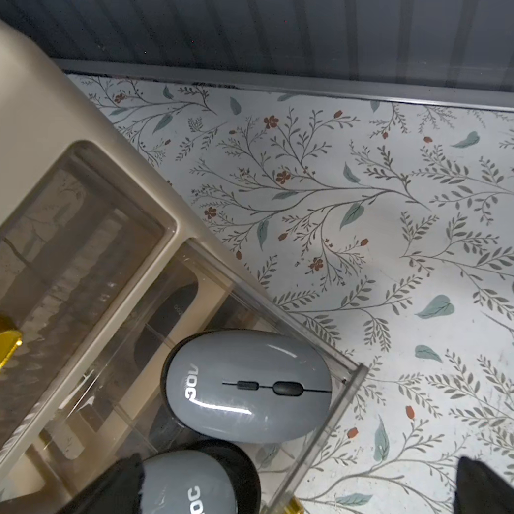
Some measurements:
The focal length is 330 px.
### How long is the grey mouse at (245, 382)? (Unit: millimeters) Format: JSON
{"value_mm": 97}

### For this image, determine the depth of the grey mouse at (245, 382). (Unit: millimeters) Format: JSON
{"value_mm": 182}

